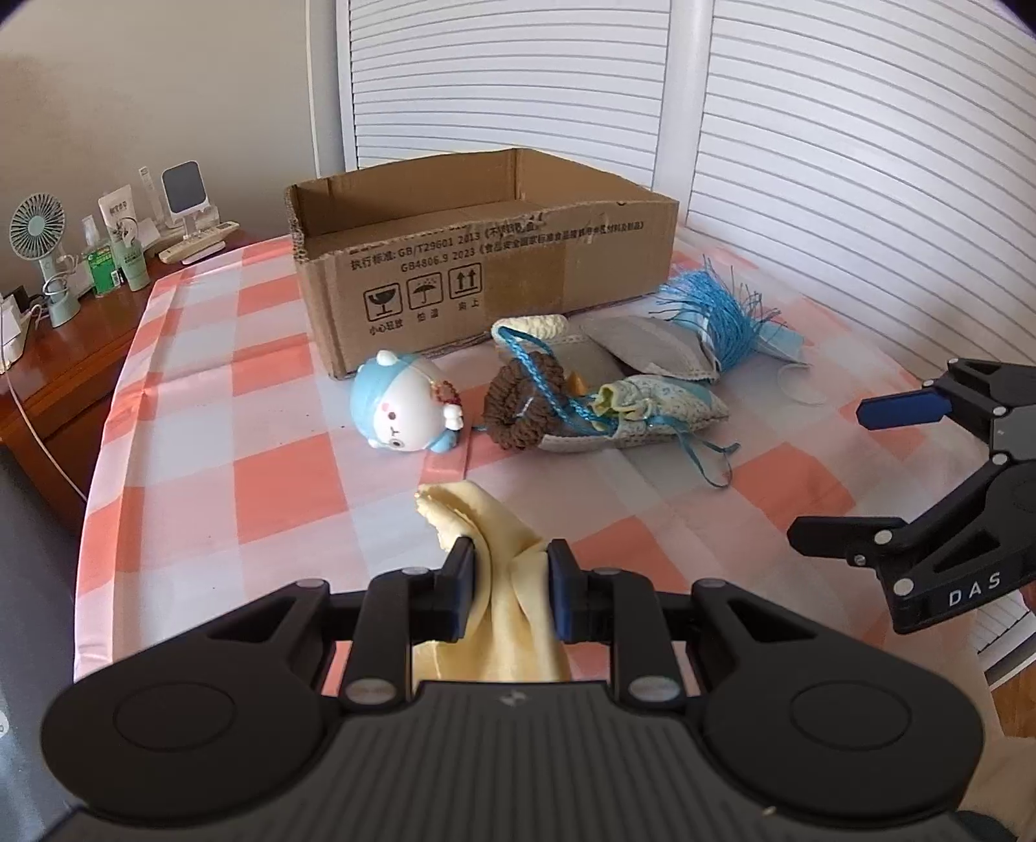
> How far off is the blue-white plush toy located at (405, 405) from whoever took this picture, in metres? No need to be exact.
Around 0.20 metres.
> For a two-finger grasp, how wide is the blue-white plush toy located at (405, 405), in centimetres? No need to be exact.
Around 5 centimetres.
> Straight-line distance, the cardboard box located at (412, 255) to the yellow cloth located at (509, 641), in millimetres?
Around 189 millimetres.
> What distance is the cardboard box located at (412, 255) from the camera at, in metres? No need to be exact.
Around 0.23 metres.
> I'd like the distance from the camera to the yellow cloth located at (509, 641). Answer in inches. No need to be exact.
Around 5 inches.
